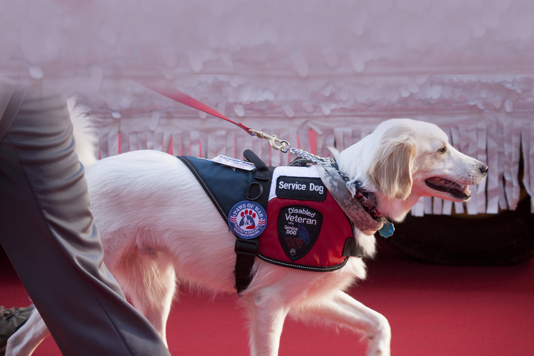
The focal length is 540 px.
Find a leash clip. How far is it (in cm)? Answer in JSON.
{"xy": [272, 140], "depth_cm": 107.6}
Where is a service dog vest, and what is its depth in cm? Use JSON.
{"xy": [287, 215], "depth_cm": 96.6}
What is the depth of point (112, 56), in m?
0.402
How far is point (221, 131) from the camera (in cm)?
140.3
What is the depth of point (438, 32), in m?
0.411
